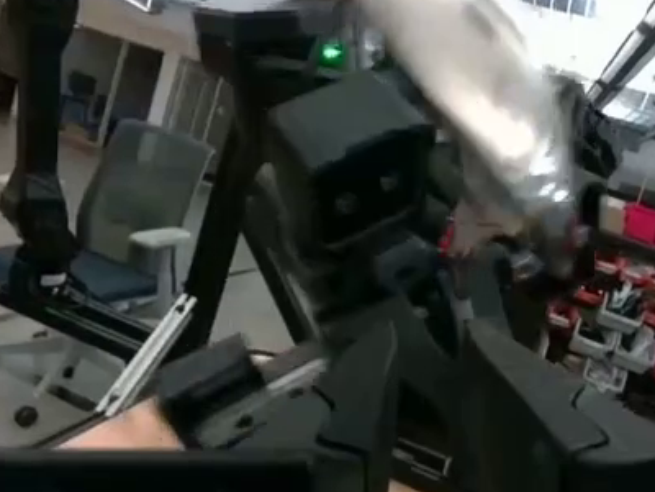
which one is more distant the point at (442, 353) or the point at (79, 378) the point at (79, 378)
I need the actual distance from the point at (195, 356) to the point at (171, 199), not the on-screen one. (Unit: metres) 2.08m
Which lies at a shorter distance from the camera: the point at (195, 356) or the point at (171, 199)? the point at (195, 356)
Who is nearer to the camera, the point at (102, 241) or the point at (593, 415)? the point at (593, 415)
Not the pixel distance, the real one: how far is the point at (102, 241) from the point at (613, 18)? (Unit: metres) 3.24m
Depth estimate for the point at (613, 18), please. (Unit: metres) 3.21m
